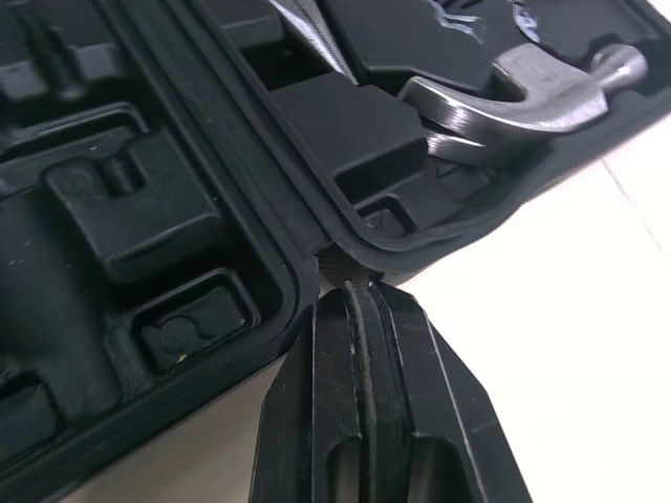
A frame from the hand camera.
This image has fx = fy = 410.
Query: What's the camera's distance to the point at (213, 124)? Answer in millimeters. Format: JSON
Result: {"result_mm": 108}
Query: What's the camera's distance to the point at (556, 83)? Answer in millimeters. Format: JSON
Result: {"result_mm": 150}
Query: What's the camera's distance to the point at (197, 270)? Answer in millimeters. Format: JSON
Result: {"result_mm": 101}
